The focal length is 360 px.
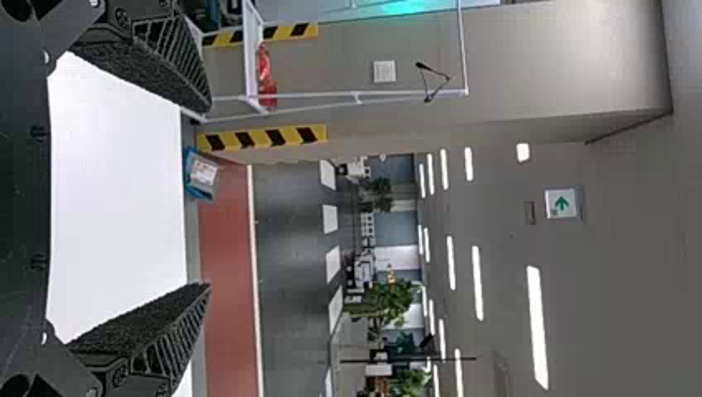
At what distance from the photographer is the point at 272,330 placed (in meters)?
3.41

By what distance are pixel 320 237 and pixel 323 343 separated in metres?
1.73

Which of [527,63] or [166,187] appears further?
[527,63]

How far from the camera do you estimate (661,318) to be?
6.865 feet

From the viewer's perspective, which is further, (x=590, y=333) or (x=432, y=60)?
(x=590, y=333)

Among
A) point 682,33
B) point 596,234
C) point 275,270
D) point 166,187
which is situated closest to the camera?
point 166,187

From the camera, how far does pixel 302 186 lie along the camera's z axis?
509.8 cm

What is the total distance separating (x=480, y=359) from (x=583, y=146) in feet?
15.89

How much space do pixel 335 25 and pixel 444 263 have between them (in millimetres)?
7436

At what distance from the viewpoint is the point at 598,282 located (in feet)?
8.85

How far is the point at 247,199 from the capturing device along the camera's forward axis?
9.810 feet

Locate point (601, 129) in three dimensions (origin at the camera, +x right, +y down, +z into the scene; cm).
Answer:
(163.2, -43.8, 231.3)

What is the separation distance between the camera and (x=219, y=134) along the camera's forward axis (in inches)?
84.18

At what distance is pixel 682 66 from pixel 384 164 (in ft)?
26.92

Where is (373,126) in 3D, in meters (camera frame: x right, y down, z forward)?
(0.127, -0.405, 2.063)

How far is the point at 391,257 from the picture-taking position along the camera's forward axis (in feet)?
32.09

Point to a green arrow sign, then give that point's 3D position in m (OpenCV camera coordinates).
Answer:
(560, 204), at (1.658, 0.058, 2.824)

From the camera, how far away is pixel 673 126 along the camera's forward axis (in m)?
1.92
